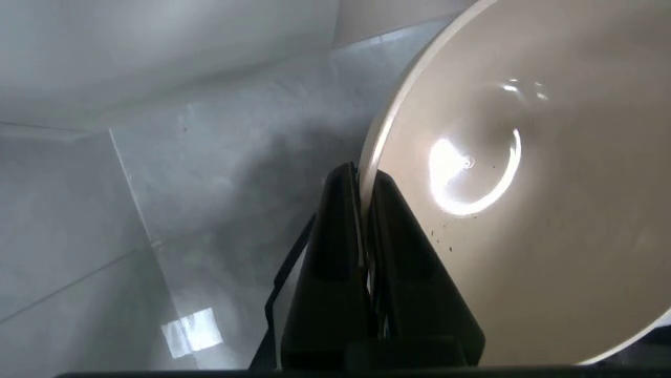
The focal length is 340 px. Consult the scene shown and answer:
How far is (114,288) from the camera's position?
56.6 cm

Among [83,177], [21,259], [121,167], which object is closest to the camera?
[21,259]

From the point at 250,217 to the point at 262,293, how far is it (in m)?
0.159

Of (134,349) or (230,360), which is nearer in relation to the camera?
(134,349)

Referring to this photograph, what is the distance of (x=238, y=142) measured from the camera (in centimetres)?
67.8

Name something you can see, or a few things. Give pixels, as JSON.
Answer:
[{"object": "bowl", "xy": [524, 158]}]

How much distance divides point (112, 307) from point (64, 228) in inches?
5.88

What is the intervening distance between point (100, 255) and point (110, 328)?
0.117 meters

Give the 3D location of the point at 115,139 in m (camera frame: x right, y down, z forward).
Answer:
(-0.426, -0.106, 0.661)

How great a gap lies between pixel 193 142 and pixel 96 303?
0.323 m

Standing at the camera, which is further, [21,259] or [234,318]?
[234,318]

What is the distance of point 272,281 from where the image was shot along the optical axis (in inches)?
27.77

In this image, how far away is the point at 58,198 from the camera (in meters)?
0.495

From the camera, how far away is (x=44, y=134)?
1.600ft

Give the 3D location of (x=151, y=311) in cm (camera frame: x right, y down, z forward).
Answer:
(-34.5, 22.2, 64.0)

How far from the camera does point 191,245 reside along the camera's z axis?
688 millimetres

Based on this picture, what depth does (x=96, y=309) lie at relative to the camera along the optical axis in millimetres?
520

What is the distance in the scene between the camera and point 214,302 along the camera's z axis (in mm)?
703
